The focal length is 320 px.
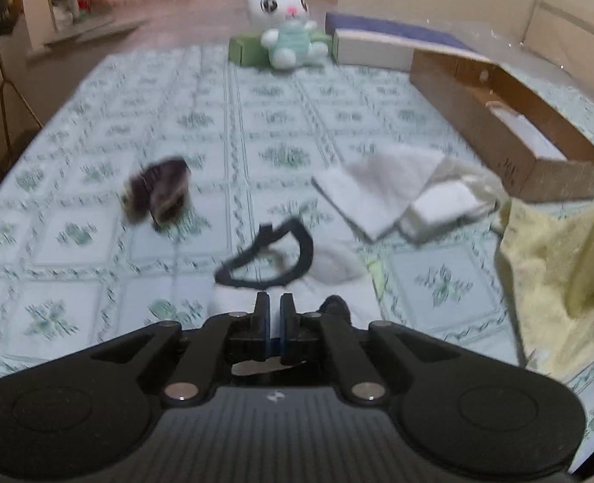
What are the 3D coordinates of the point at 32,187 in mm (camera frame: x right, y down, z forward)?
(-290, -55, 259)

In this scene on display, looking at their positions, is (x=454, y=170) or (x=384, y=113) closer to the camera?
(x=454, y=170)

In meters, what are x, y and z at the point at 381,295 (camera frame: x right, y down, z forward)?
(0.060, 0.039, 0.222)

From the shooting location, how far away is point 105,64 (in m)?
0.496

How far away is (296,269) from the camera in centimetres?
21.8

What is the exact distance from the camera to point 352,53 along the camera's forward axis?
1.696ft

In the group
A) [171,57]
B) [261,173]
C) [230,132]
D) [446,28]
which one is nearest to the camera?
[261,173]

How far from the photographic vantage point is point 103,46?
1.013 metres

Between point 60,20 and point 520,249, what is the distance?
198.2cm

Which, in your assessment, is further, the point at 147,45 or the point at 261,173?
the point at 147,45

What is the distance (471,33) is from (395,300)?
142.6cm

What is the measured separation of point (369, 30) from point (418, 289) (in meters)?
0.574

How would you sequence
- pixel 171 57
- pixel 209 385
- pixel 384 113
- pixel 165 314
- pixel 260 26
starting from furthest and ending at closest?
pixel 171 57
pixel 260 26
pixel 384 113
pixel 165 314
pixel 209 385

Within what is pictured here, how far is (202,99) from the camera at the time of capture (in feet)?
1.314

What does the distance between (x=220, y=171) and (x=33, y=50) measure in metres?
1.520

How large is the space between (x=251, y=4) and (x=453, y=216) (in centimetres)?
44.9

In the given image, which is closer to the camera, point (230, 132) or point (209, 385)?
point (209, 385)

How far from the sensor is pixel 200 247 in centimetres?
23.7

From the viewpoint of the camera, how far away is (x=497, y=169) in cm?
32.9

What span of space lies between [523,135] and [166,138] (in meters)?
0.492

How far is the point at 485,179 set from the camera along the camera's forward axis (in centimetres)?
27.2

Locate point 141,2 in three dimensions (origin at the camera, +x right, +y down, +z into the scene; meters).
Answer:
(-0.957, -1.493, 1.407)

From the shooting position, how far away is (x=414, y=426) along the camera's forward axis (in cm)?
4.9
